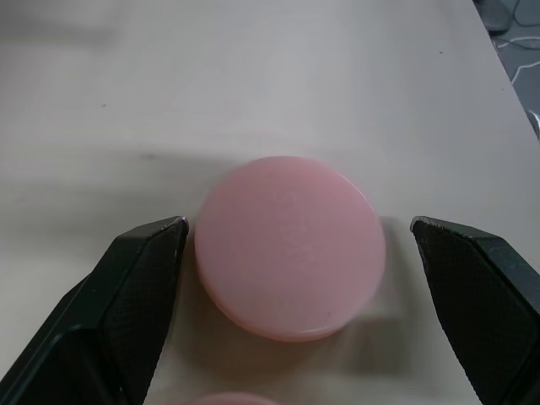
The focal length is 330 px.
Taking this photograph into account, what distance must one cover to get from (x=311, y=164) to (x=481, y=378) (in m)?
0.068

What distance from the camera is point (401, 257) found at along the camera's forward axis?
10.7 centimetres

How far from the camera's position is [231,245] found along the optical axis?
0.289 ft

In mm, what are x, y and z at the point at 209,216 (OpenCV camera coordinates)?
(-17, 5, 92)

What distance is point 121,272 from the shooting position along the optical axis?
0.207 feet

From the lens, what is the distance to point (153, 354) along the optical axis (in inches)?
2.82

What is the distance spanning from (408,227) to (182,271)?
0.076m

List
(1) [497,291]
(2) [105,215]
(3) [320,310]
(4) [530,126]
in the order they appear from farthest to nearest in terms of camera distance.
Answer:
(4) [530,126] → (2) [105,215] → (3) [320,310] → (1) [497,291]

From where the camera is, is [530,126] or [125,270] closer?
[125,270]

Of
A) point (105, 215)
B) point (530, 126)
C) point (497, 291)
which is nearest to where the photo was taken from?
point (497, 291)

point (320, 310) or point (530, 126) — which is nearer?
point (320, 310)

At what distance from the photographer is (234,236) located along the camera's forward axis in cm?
8.9

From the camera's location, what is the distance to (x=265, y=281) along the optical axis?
8.4 cm

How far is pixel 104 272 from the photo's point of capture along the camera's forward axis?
63mm

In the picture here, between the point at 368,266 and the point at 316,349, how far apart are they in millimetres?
28

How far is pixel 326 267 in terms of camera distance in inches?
3.48

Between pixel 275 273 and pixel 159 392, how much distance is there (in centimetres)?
4.2

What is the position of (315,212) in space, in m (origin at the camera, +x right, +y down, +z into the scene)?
(0.013, 0.004, 0.095)

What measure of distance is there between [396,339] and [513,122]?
0.406ft

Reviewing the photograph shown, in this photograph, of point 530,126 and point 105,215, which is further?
point 530,126

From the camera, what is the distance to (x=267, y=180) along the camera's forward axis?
0.098 meters

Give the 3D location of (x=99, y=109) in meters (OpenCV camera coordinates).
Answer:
(-0.070, -0.037, 0.135)

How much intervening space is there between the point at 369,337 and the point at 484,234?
4.3cm
